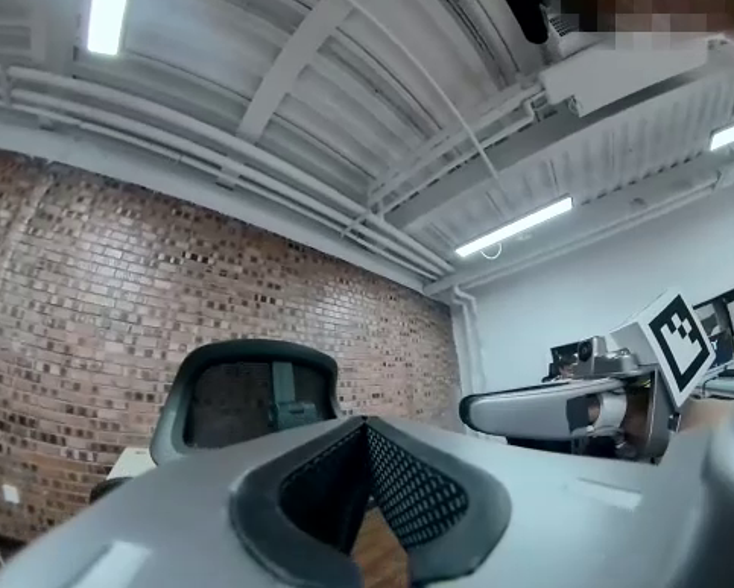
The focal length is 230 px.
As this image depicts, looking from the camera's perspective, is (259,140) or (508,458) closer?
(508,458)

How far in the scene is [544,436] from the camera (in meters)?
0.096

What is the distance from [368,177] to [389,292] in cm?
131.2

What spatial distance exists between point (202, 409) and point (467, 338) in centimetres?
348.2

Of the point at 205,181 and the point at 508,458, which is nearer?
the point at 508,458

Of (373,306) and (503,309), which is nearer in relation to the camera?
(373,306)

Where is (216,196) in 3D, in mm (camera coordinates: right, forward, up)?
(-1173, 1548, 780)

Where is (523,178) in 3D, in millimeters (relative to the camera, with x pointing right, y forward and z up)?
(1674, 2067, 1267)

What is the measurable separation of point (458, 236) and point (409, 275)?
0.880 metres

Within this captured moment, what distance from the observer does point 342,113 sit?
1.501m

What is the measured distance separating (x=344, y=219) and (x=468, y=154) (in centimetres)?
116.7

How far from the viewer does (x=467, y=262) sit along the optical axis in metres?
3.105

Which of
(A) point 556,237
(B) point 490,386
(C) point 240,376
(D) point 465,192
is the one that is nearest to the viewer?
(C) point 240,376

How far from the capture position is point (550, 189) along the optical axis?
2147 millimetres

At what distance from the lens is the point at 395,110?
1.501 m

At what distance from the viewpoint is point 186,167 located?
1.401 meters

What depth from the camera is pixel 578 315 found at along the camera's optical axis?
236.5cm

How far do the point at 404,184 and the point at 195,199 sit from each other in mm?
1865

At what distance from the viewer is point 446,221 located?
274.4 cm

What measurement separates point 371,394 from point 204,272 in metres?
1.708

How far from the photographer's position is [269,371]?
340mm

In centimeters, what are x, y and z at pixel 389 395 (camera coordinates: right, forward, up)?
(23.2, 217.2, -102.9)

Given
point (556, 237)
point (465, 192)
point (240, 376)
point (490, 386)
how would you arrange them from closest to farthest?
point (240, 376), point (465, 192), point (556, 237), point (490, 386)
